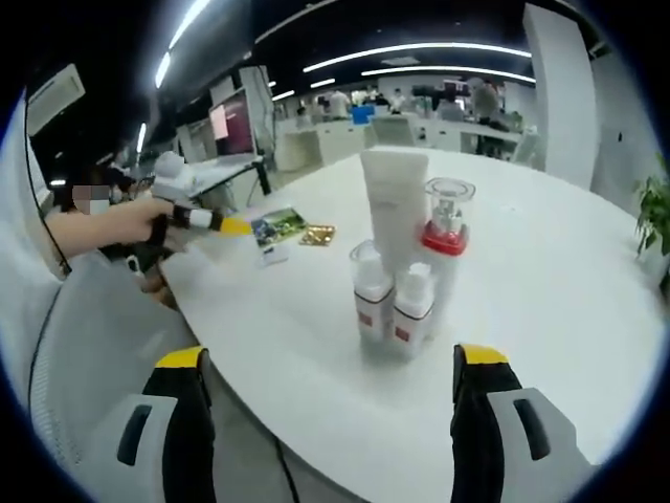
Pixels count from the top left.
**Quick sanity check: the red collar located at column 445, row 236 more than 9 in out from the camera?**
No

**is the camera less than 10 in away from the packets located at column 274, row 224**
No

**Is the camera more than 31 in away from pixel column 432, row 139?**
Yes

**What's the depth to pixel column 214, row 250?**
18.8 in

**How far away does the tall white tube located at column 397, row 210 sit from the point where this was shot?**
7.1 in

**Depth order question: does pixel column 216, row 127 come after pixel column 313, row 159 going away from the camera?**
No

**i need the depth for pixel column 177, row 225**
12.2 in

